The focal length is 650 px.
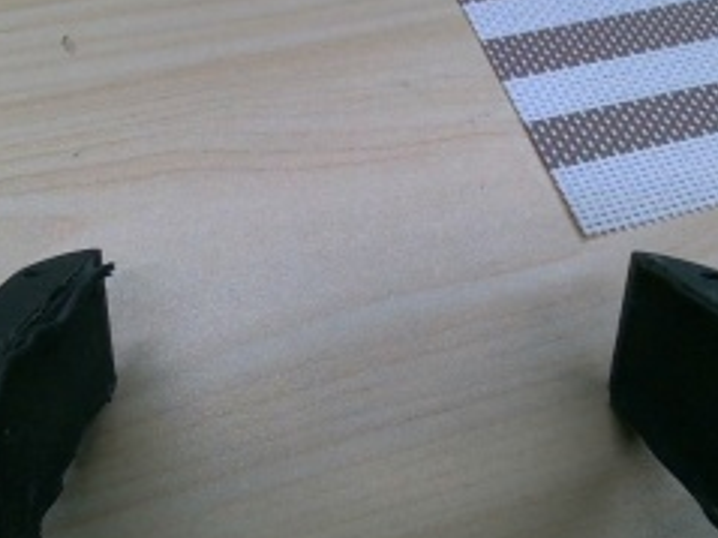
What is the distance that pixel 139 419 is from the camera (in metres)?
0.098

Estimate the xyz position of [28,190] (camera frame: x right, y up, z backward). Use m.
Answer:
(-0.060, 0.014, -0.115)

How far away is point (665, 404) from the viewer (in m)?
0.082

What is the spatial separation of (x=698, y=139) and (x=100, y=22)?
0.405 ft

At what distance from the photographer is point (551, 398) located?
4.09 inches

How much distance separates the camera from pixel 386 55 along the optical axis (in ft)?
0.444

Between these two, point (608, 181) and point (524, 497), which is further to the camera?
point (608, 181)

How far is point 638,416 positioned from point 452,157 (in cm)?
5.5

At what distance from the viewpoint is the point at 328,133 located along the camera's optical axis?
0.125m

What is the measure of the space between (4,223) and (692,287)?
0.107 m

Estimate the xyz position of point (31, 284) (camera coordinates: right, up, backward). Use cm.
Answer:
(-3.9, -0.2, -7.6)

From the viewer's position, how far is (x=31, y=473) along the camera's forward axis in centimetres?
6.4

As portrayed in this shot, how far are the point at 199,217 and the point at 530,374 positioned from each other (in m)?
0.062

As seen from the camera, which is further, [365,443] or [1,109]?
[1,109]

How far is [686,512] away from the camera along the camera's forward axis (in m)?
0.098

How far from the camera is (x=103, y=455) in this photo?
0.311ft

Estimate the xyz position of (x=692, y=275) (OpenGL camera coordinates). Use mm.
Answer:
(39, -1, -80)

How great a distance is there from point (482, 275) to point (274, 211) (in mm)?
38

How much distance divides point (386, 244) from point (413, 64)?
0.043 m

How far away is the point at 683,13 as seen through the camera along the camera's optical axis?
0.146 metres

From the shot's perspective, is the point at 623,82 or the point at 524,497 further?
the point at 623,82
